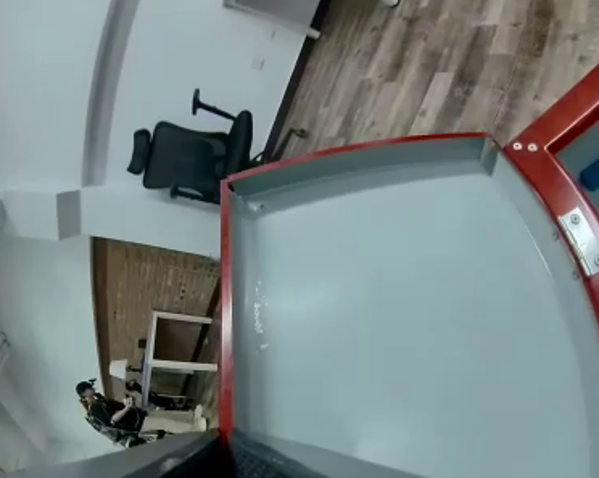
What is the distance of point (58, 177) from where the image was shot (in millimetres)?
1384

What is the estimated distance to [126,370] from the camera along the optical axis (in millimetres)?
1753

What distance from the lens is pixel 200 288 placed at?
2.465 m

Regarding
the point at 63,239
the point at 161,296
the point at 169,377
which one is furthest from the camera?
the point at 169,377

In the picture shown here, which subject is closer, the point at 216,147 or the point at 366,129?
the point at 366,129

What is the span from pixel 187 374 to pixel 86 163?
10.087ft

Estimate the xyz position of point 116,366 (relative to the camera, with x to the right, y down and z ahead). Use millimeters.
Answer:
(-1778, 1187, 1713)

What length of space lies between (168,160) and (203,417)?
2.647 m

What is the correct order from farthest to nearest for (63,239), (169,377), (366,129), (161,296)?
1. (169,377)
2. (161,296)
3. (63,239)
4. (366,129)

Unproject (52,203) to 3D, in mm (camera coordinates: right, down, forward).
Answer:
(-1765, -418, 1283)

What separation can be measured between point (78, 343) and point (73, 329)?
0.265 meters

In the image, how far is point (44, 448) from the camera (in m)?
1.967

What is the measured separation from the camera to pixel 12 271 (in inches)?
54.02

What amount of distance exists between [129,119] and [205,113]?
1.929 ft

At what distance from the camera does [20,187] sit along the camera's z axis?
117.4cm

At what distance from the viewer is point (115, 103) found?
4.983 feet

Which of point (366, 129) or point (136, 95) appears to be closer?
point (366, 129)

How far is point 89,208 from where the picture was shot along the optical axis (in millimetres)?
1561

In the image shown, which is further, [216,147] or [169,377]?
[169,377]

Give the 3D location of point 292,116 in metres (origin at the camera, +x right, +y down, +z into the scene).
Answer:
(-0.023, -0.976, 1.998)

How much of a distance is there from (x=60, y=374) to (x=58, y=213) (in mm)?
2654

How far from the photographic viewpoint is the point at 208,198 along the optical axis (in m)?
1.552

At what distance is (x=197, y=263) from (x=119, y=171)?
3.724ft
